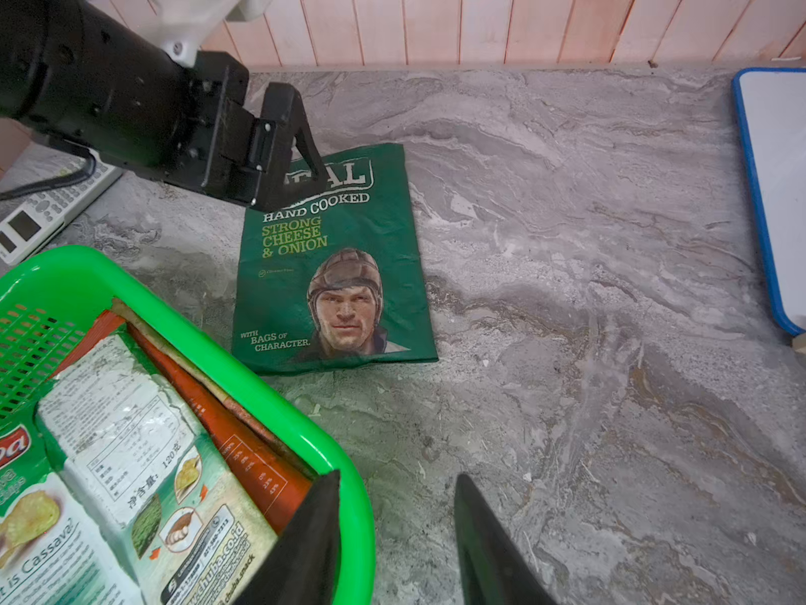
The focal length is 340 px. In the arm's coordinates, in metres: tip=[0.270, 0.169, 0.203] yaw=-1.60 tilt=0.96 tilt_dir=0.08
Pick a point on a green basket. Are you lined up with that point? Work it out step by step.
Green basket: at (3, 345)
Spot straight below the gripper: (435, 490)
Error right in the picture: about -0.362 m
Error up in the picture: about 0.100 m
Picture right, in the arm's axes = (cos(yaw), sin(yaw)) = (cos(-1.60), sin(-1.60)) = (-0.029, -1.000)
Picture up, in the arm's axes = (-sin(yaw), cos(yaw)) = (1.000, -0.029)
Move = error right * picture right + error up * picture up = -0.362 * (-0.029, -1.000) + 0.100 * (1.000, -0.029) = (0.110, 0.359) m
Target = tip + move = (0.270, 0.169) + (0.110, 0.359) = (0.380, 0.528) m
Length of the move = sqrt(0.110^2 + 0.359^2) = 0.375 m
Lined up (within 0.02 m)? 0.375 >= 0.02, so no
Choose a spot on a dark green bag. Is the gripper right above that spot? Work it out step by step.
Dark green bag: at (332, 305)
Spot straight below the gripper: (435, 490)
Error right in the picture: about -0.090 m
Error up in the picture: about 0.145 m
Picture right, in the arm's axes = (cos(yaw), sin(yaw)) = (cos(-1.60), sin(-1.60)) = (-0.029, -1.000)
Picture up, in the arm's axes = (-sin(yaw), cos(yaw)) = (1.000, -0.029)
Move = error right * picture right + error up * picture up = -0.090 * (-0.029, -1.000) + 0.145 * (1.000, -0.029) = (0.148, 0.086) m
Target = tip + move = (0.270, 0.169) + (0.148, 0.086) = (0.418, 0.255) m
Length of the move = sqrt(0.148^2 + 0.086^2) = 0.171 m
Lined up (within 0.02 m)? 0.171 >= 0.02, so no
